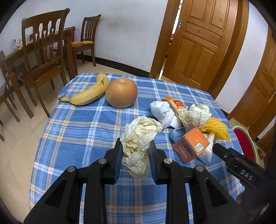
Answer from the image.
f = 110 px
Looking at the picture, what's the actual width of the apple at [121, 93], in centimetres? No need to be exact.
7 centimetres
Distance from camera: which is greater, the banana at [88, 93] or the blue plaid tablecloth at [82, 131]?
The banana
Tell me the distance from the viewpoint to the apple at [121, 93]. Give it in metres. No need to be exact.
0.20 metres
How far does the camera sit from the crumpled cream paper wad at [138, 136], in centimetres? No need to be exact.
11 centimetres
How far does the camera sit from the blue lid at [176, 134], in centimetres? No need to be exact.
20 centimetres
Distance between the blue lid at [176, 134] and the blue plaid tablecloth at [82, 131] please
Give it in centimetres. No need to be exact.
19 centimetres
